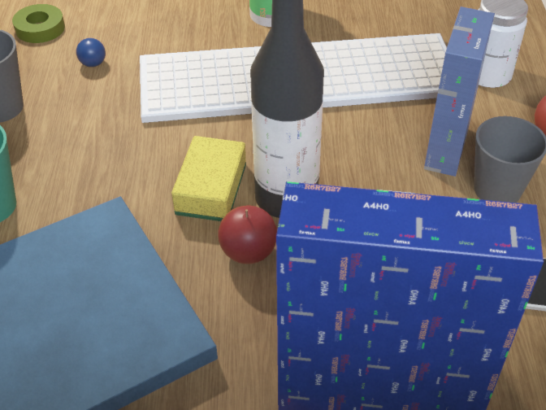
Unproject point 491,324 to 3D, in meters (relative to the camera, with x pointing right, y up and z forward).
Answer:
(0.160, -0.088, 0.573)

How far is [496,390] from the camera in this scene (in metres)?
0.768

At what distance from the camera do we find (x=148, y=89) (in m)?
1.057

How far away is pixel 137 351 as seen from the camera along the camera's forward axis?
775mm

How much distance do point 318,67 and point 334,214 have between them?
290mm

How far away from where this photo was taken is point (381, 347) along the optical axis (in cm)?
61.4

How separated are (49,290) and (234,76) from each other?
1.316 feet

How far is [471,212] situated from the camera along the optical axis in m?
0.543

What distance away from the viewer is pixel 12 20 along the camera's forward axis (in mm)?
1161

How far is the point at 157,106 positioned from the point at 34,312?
0.340 metres

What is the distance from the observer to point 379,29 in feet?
3.858

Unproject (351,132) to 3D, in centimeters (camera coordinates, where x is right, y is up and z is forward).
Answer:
(10.2, 9.4, 102.3)

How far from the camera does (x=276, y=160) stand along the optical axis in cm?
85.6

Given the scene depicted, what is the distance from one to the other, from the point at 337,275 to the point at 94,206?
46.4 centimetres

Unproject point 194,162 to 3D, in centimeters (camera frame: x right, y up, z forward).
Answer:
(-9.2, 5.0, 93.4)

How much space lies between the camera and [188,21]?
3.908 ft
